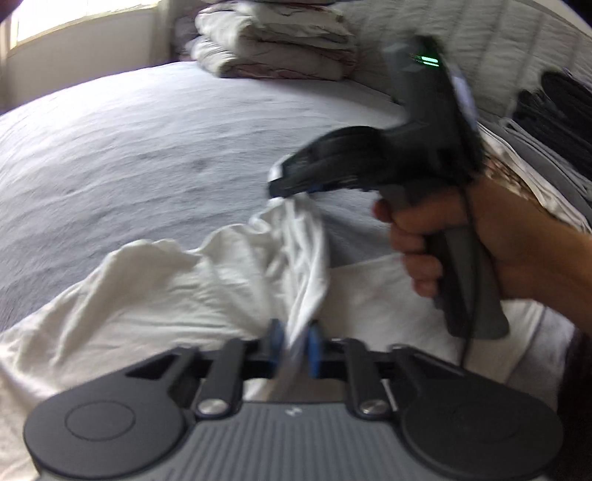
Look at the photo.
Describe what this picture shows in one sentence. A hand holding a black handheld device reaches over a grey bed where a cream-white garment is spread out, with a black gripper in the foreground pinching part of the fabric and folded textiles further back.
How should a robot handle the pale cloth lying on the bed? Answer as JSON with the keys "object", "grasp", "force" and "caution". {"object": "cream-white garment", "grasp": "pinch a fold or edge of the fabric between the fingertips", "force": "gentle but firm enough to stop it slipping", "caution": "lift slowly and avoid snagging or stretching the cloth"}
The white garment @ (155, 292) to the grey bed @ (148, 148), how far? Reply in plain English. Looks like 27.2 cm.
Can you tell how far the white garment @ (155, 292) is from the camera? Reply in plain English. I'd estimate 16.0 cm.
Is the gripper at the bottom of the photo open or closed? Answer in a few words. Nearly closed, pinching fabric
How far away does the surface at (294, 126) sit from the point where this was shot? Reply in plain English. It's 43.7 cm away.
